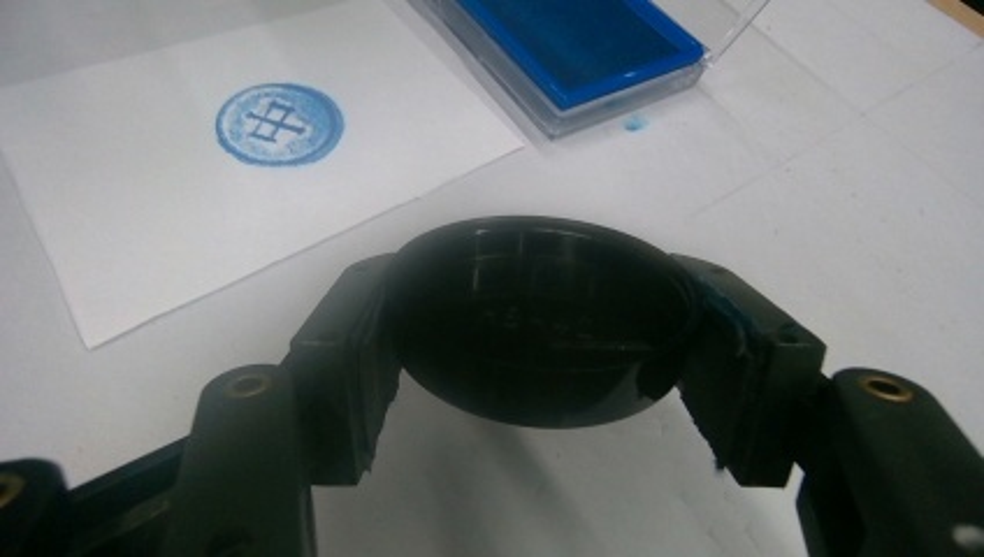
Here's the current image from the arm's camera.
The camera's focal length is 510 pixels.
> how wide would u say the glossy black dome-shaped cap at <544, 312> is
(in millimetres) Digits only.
49
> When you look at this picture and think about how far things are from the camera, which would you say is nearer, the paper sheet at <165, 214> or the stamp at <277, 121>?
paper sheet
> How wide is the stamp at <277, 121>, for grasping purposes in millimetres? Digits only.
41
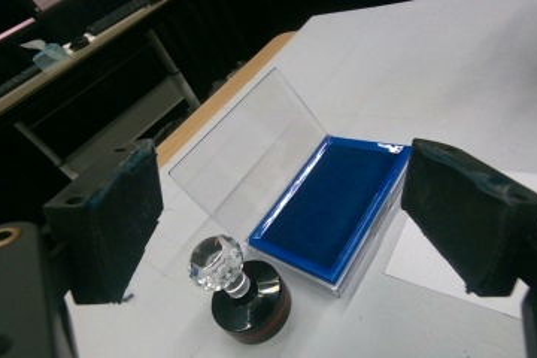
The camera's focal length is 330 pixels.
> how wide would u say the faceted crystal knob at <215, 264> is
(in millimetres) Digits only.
31
